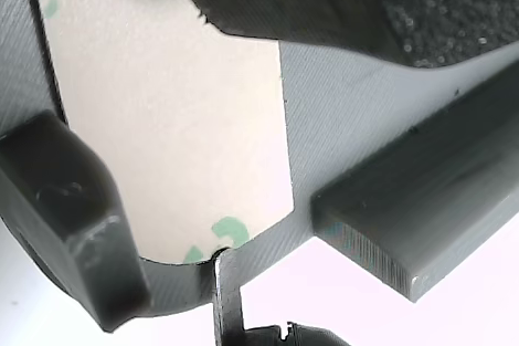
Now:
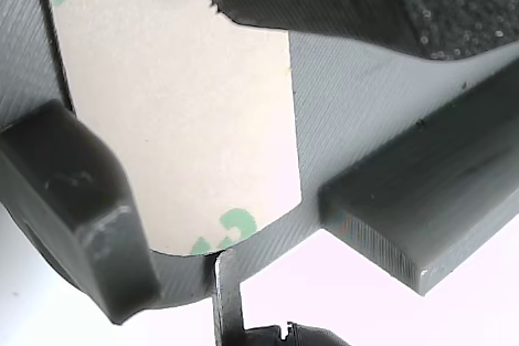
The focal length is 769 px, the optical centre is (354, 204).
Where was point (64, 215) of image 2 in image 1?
[55, 224]
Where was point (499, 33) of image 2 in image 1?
[483, 40]
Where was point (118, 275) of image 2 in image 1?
[109, 283]
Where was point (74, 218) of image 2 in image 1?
[65, 228]
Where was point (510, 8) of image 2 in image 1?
[493, 15]
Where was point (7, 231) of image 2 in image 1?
[5, 241]
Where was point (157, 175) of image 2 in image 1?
[149, 184]
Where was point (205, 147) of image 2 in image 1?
[197, 156]
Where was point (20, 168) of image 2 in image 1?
[13, 178]
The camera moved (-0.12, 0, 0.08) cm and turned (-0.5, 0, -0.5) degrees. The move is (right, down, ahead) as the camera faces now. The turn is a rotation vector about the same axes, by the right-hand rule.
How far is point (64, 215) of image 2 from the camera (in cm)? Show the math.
Same point in image 1: (55, 224)
Lens distortion: too large to triangulate
Estimated depth ≈ 6.1 cm
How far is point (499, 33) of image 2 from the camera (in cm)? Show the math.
Same point in image 1: (483, 40)
Lens distortion: too large to triangulate
Estimated depth ≈ 6.5 cm
